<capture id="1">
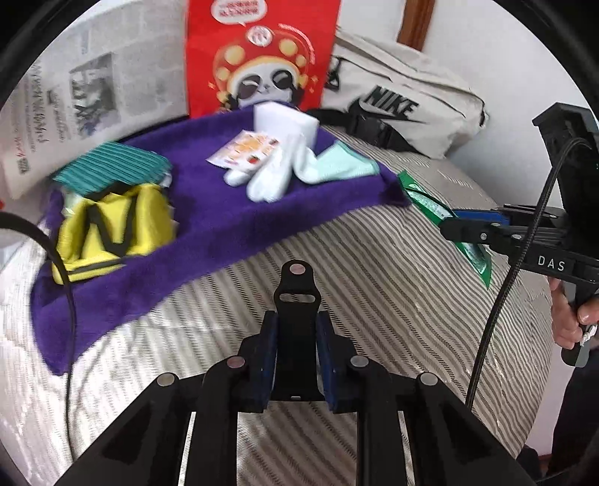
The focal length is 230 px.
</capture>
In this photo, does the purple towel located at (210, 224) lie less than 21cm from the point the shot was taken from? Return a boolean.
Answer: true
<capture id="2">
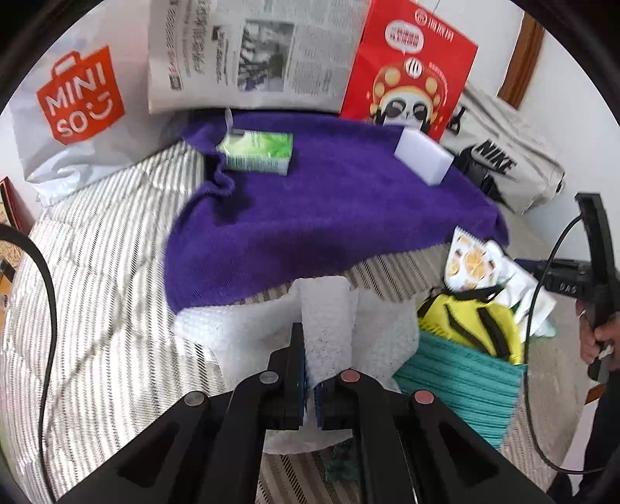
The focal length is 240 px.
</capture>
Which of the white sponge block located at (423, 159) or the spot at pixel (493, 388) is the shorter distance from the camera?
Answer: the spot at pixel (493, 388)
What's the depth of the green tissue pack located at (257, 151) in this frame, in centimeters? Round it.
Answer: 20cm
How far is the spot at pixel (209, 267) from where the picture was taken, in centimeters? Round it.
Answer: 13cm
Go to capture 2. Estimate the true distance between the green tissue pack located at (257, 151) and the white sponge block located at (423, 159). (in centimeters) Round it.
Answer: 23cm
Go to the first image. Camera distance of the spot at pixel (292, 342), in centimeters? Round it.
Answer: 11cm
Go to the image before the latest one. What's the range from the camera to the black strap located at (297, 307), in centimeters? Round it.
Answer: 13cm
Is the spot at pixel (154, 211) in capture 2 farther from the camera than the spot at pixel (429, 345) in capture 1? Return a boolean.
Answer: true
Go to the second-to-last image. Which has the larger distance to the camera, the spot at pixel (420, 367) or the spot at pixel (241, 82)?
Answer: the spot at pixel (241, 82)
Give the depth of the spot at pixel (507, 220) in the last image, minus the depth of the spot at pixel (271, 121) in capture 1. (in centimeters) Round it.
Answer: 8cm
